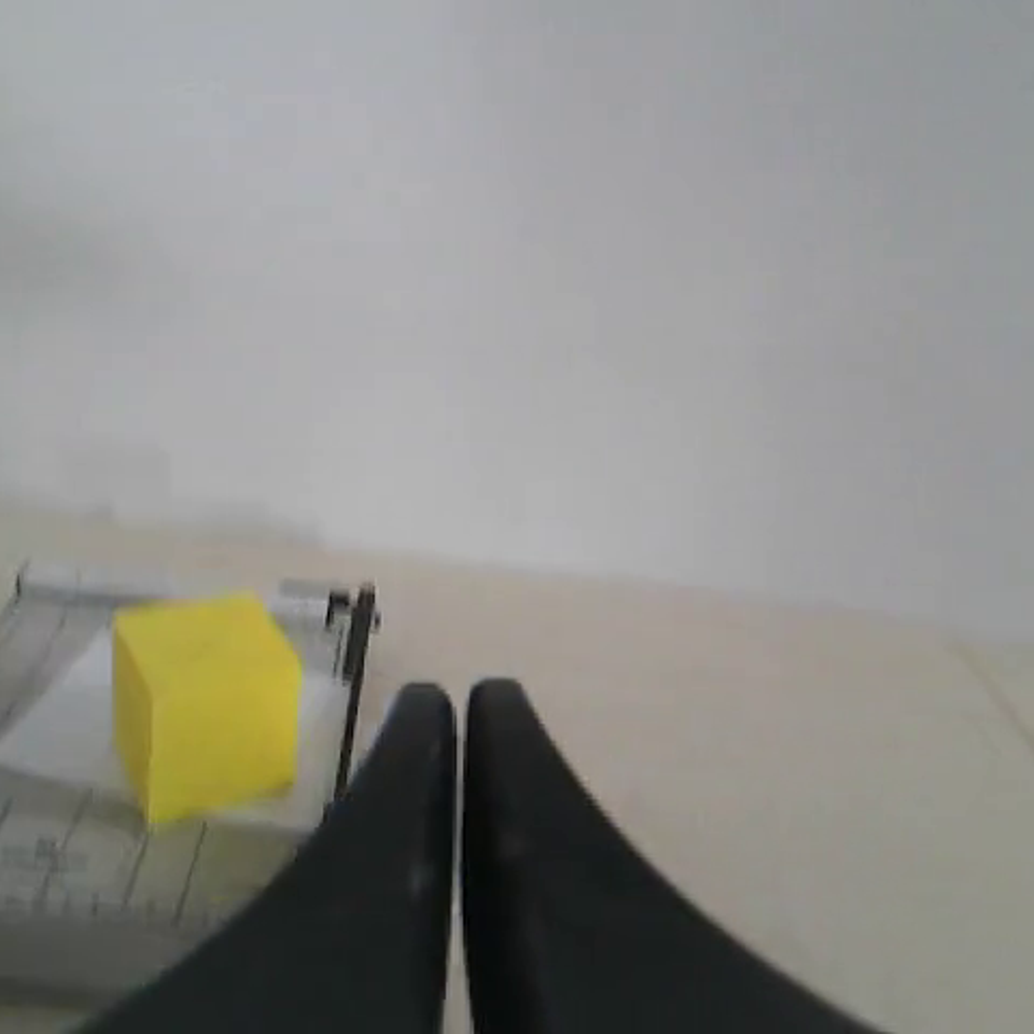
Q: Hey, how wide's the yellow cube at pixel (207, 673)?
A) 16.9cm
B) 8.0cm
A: B
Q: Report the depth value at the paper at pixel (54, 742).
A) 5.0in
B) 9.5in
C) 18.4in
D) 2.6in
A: C
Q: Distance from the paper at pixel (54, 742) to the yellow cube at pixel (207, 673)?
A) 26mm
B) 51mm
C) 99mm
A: C
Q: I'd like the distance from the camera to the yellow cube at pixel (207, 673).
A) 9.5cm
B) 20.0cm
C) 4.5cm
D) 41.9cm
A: D
